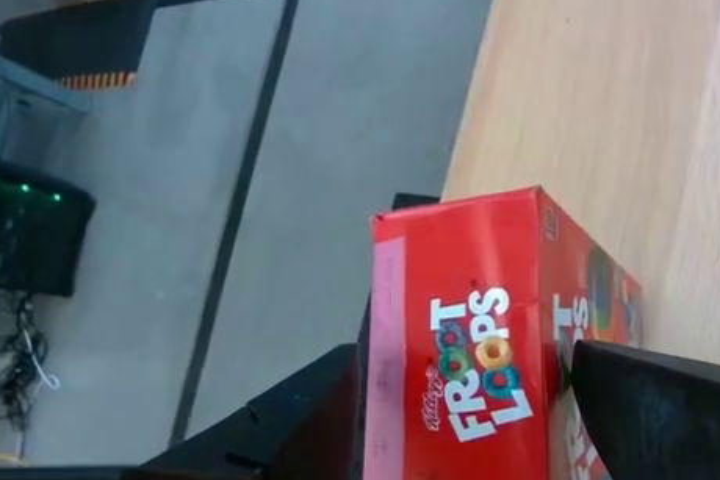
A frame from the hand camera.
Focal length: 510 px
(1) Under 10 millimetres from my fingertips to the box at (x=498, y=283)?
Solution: no
